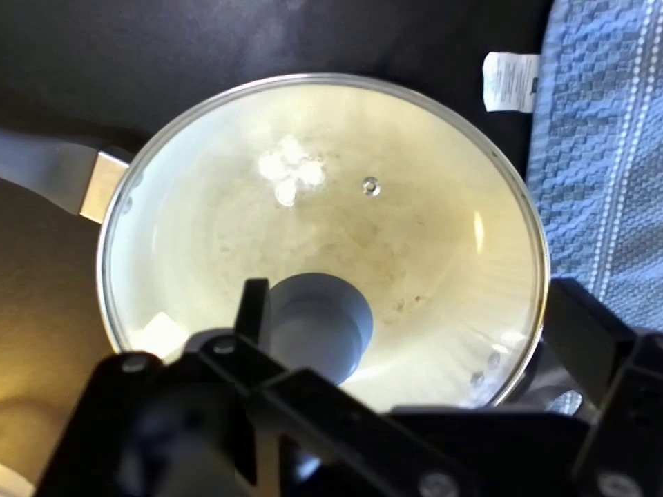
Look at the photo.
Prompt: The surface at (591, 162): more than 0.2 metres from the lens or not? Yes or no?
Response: yes

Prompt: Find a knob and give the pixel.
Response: (319, 324)

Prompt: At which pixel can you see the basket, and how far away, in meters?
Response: not visible

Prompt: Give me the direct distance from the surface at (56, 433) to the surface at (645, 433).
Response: 0.485 metres

